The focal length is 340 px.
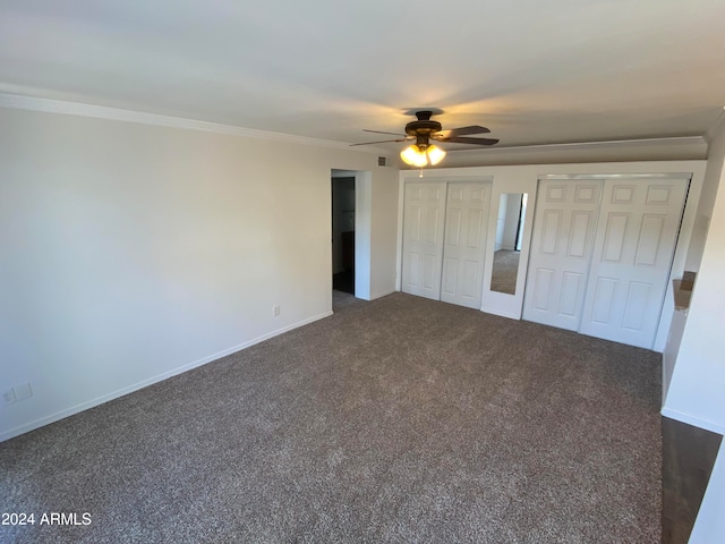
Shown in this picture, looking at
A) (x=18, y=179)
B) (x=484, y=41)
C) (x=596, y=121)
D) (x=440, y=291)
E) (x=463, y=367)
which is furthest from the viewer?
(x=440, y=291)

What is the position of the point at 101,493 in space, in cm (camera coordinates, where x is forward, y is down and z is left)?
(203, 133, 156)

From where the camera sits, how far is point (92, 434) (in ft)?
8.23

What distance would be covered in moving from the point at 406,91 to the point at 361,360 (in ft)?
8.45

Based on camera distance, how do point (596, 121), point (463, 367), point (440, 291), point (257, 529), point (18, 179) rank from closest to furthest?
point (257, 529) → point (18, 179) → point (596, 121) → point (463, 367) → point (440, 291)

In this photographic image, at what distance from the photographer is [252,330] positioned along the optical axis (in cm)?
395

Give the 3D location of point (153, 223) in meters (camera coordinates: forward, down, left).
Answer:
(2.97, -0.42, 1.83)

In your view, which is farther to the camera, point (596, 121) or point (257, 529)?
point (596, 121)

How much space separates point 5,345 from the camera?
2.39 metres

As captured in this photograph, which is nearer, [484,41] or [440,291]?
[484,41]

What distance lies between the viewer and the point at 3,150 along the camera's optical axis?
2.23m

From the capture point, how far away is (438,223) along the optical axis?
213 inches

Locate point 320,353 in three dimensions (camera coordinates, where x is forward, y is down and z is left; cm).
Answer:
(377, 90, 47)

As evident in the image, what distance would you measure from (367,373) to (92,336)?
94.1 inches

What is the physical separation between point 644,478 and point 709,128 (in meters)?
3.08

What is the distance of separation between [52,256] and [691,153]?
6.02 meters

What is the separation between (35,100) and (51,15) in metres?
1.48

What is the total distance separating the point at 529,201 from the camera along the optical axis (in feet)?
14.7

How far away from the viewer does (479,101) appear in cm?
229

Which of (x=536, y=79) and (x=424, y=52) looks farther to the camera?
(x=536, y=79)

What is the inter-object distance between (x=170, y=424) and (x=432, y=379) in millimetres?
2271

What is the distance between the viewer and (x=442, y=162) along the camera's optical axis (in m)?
5.38

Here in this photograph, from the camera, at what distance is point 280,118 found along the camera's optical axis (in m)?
2.95
